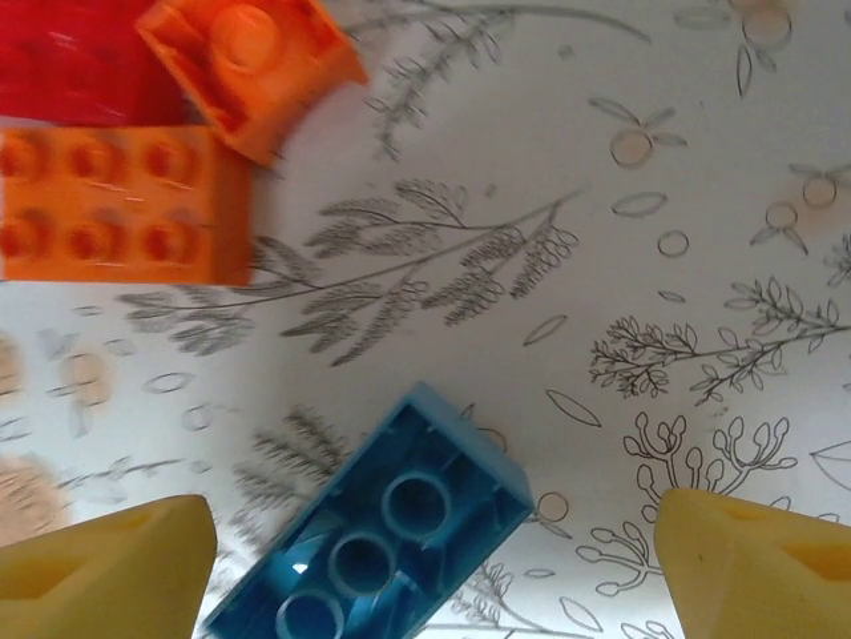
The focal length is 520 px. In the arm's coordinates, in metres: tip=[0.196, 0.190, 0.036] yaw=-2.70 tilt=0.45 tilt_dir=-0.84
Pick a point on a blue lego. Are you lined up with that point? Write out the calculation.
Blue lego: at (430, 498)
Going straight down, the gripper lands at: (439, 505)
Error right in the image ≈ -0.002 m
Error up in the image ≈ 0.000 m
Image right, in the arm's axes = (cos(yaw), sin(yaw)) = (cos(-2.70), sin(-2.70)) = (-0.904, -0.427)
Image up, in the arm's axes = (-sin(yaw), cos(yaw)) = (0.427, -0.904)
Move = error right × image right + error up × image up = -0.002 × (-0.904, -0.427) + 0.000 × (0.427, -0.904) = (0.002, 0.001) m
Goal = tip + move = (0.196, 0.190) + (0.002, 0.001) = (0.198, 0.191) m
Length of the move = √(0.002² + 0.001²) = 0.002 m
Lined up (within 0.02 m)? 0.002 < 0.02, so yes
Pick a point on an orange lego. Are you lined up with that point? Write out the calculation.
Orange lego: at (104, 205)
Going straight down, the gripper lands at: (439, 505)
Error right in the image ≈ -0.067 m
Error up in the image ≈ 0.059 m
Image right, in the arm's axes = (cos(yaw), sin(yaw)) = (cos(-2.70), sin(-2.70)) = (-0.904, -0.427)
Image up, in the arm's axes = (-sin(yaw), cos(yaw)) = (0.427, -0.904)
Move = error right × image right + error up × image up = -0.067 × (-0.904, -0.427) + 0.059 × (0.427, -0.904) = (0.086, -0.025) m
Goal = tip + move = (0.196, 0.190) + (0.086, -0.025) = (0.282, 0.165) m
Length of the move = √(0.086² + (-0.025)²) = 0.090 m
Lined up (within 0.02 m)? 0.090 ≥ 0.02, so no
